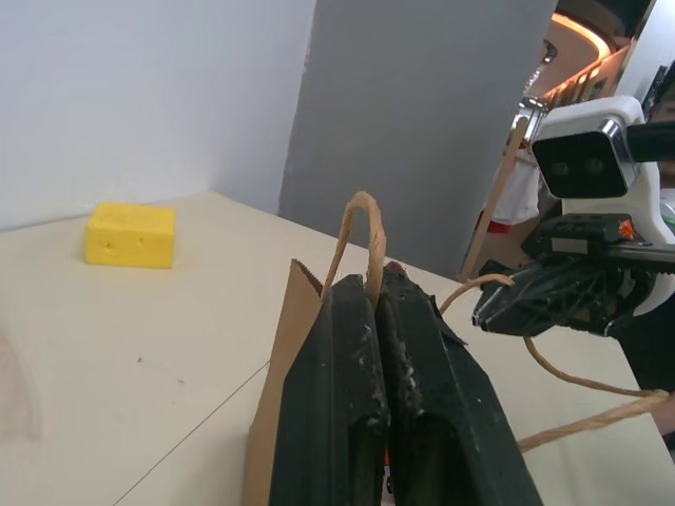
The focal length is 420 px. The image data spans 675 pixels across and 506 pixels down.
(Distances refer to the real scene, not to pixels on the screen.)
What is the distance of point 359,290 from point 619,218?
0.18 m

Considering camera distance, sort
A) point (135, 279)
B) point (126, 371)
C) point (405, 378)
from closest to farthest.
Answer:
point (405, 378), point (126, 371), point (135, 279)

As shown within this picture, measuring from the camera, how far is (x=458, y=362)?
6.6cm

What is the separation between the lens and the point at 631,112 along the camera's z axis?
191mm

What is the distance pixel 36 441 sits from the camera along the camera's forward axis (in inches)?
10.79

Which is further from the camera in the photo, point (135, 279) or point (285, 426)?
point (135, 279)

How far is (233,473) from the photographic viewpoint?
279 mm

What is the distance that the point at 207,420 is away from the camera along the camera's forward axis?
31.8 cm

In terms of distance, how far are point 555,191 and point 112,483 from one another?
315mm

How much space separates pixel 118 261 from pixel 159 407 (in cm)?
24.3

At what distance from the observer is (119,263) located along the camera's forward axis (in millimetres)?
498

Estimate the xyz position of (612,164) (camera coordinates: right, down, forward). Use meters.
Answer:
(0.127, -0.042, 0.192)

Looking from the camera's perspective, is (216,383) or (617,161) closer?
(617,161)

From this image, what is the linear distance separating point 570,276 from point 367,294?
15.7 cm

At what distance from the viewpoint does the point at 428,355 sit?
6.4cm

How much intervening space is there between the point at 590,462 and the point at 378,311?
37.5cm

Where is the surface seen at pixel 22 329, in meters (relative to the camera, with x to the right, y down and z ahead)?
(-0.281, 0.066, 0.364)

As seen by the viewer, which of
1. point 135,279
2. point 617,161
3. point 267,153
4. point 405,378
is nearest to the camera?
point 405,378

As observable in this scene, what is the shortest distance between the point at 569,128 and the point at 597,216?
0.05m

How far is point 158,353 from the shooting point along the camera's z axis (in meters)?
0.38

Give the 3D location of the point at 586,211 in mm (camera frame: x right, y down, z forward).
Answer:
(129, -23, 215)

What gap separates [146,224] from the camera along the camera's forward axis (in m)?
0.51

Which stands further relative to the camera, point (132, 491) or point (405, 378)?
point (132, 491)
